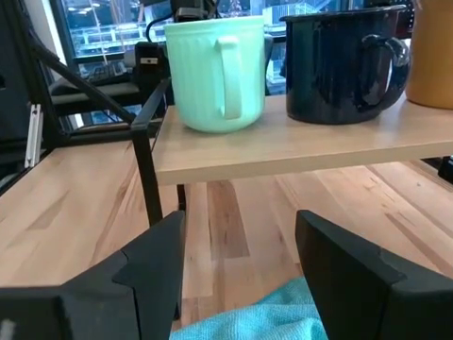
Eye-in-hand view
compared to the black mug near (344, 46), the teal mug near (216, 58) is more to the left in this shot.
In camera directions, the blue cloth near (281, 317) must be moved to the handle near (226, 42) by 2 inches to the left, 8 inches up and 1 inch back.
Considering only the image's vertical axis, the way the teal mug near (216, 58) lies from the blue cloth near (281, 317) is up.
